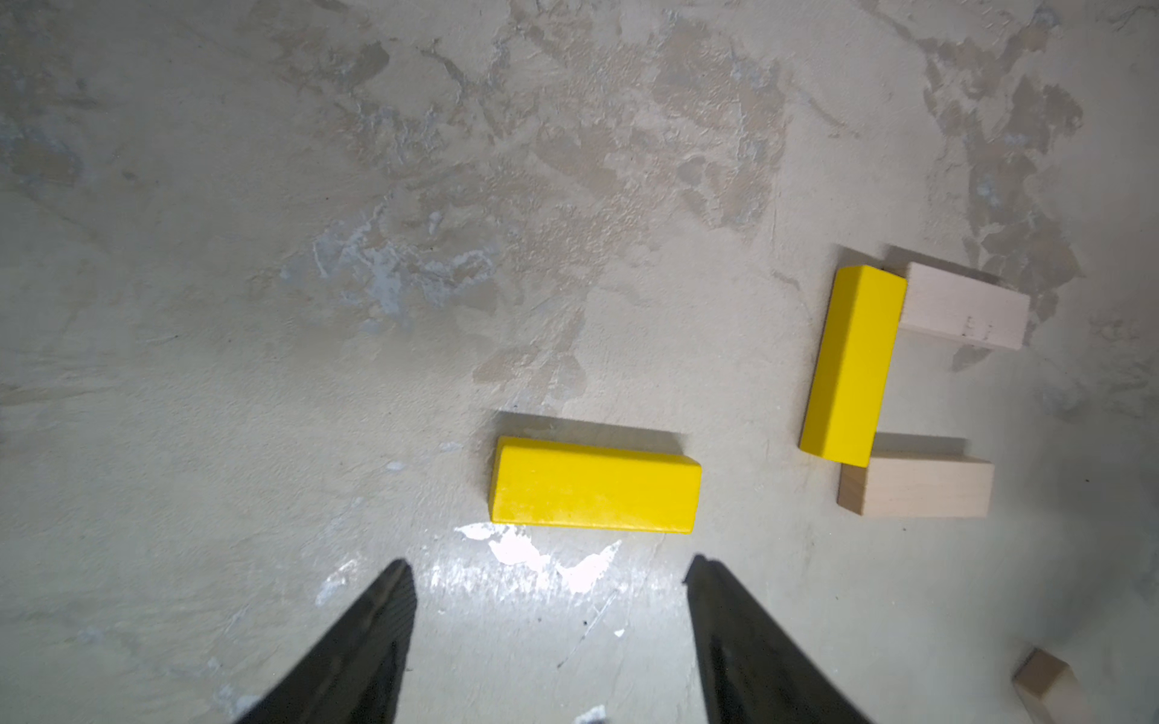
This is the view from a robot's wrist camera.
Q1. what length is the yellow block at (573, 486)
Roughly is fine.
A1. 91 millimeters

Q2. The yellow block at (573, 486) is how far from the camera? Roughly is fine.
A2. 168 millimeters

